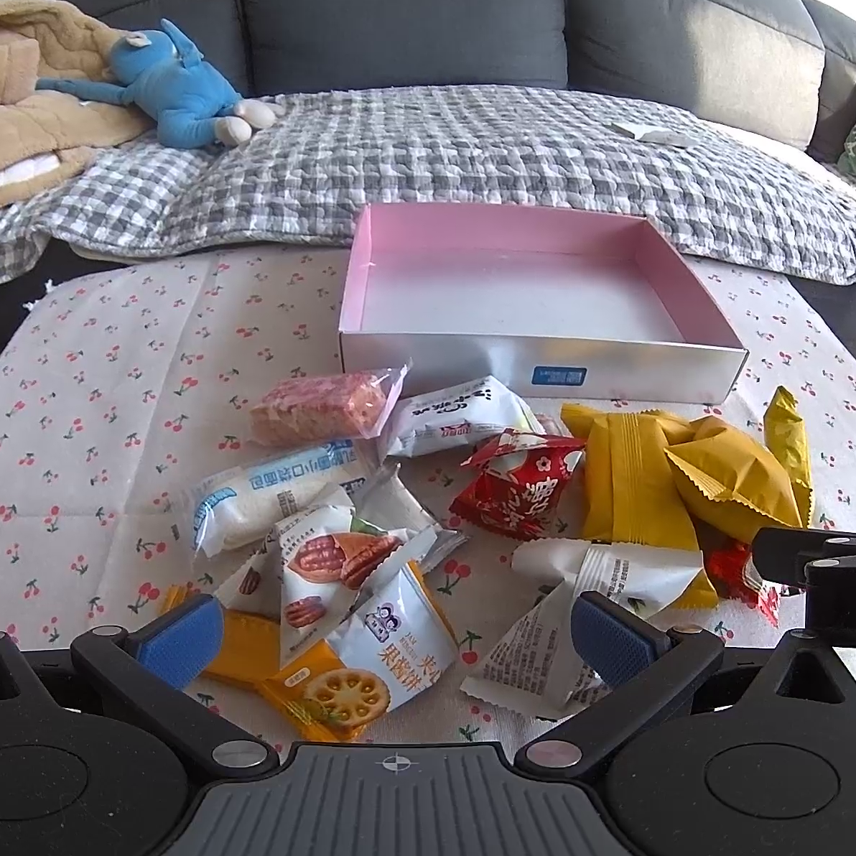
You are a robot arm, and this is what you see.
Which side of the blue plush toy, left or right in the image, would need padding to protect it from a sideways knock against the red packet at (513, 486)?
[1] right [2] left
Answer: [1] right
Cutting away the image from the bottom up, is the red packet at (513, 486) gone before the blue plush toy?
[1] yes [2] no
Answer: [1] yes
From which side should air be blown at the blue plush toy to move it away from the photo's middle, left or right?
[1] left [2] right
Answer: [2] right
If one person said the red packet at (513, 486) is left of the pink bar and another said the pink bar is left of the red packet at (513, 486), which claim would be right, the first claim or the second claim?
[1] the second claim [2] the first claim
Answer: [1] the second claim
